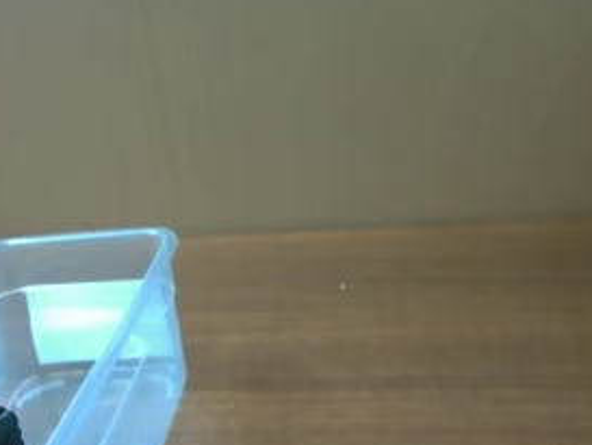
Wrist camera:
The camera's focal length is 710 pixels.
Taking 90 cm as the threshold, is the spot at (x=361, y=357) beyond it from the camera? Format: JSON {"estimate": false}
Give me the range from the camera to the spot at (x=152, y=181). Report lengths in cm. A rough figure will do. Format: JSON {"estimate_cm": 66}
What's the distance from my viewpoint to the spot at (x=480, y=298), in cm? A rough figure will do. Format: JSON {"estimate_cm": 50}
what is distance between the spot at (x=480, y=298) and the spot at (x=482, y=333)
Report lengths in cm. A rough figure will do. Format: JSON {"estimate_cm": 5}
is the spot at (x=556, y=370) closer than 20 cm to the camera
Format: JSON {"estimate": false}
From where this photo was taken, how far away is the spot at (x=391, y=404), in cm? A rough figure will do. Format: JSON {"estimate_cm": 41}
